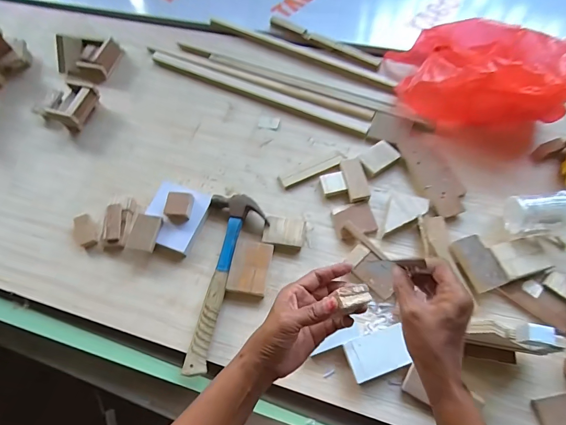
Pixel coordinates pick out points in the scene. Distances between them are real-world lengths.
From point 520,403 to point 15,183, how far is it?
89.2 centimetres

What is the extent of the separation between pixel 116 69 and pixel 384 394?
2.778 feet

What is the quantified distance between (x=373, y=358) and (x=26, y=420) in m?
1.406

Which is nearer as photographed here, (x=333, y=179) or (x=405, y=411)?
(x=405, y=411)

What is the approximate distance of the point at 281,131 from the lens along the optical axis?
67.1cm

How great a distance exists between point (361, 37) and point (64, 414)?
7.580 feet

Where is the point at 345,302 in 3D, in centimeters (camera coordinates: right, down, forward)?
(5.8, 8.3, 31.6)

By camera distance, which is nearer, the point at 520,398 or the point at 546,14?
the point at 520,398

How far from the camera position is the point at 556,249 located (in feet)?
1.711

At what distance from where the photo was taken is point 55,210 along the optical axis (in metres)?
0.611

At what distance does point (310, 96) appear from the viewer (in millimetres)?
696

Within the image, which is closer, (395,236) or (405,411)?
(405,411)

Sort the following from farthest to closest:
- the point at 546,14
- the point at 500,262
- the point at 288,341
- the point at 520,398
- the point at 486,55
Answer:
the point at 546,14 > the point at 486,55 > the point at 500,262 > the point at 520,398 > the point at 288,341

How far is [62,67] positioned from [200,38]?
12.59 inches

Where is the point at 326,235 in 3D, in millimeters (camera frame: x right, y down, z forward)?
(73, 39, 568)

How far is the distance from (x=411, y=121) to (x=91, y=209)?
2.017 feet

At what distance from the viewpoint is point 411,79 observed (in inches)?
24.80

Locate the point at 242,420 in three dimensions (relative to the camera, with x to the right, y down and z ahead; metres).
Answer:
(-0.039, 0.201, 0.328)

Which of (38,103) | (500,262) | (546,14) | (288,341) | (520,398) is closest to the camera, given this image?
(288,341)

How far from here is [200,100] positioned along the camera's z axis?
2.361 ft

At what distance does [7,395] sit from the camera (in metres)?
1.204

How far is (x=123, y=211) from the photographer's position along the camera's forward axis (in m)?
0.590

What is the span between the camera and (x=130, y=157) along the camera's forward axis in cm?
67.6
